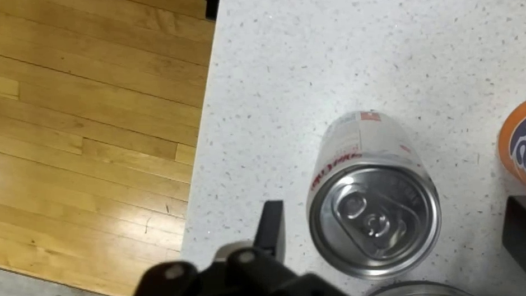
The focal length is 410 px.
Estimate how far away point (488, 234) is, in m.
0.278
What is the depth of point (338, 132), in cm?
21.5
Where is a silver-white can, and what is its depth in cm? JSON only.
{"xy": [372, 199], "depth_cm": 16.5}
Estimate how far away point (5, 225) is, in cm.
131.3
